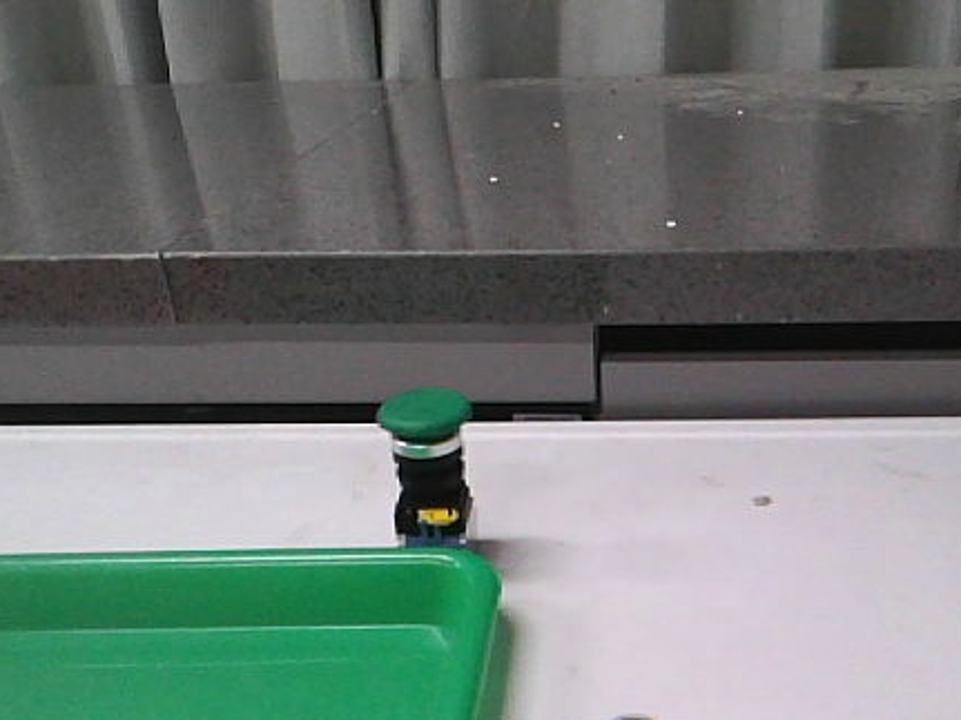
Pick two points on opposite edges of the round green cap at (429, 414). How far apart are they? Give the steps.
Physical size ~ 3.6 cm
Endpoints: (380, 414), (469, 414)
Apparent size = 469 - 380 = 89 px
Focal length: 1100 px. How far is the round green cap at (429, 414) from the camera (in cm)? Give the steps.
Depth = focal length * physical size / apparent size = 1100 * 3.6 / 89 = 44.5 cm
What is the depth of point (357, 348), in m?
0.604
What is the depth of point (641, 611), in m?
0.448
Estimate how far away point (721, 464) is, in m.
0.558
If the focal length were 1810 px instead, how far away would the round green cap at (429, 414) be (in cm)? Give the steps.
Depth = focal length * physical size / apparent size = 1810 * 3.6 / 89 = 73.2 cm
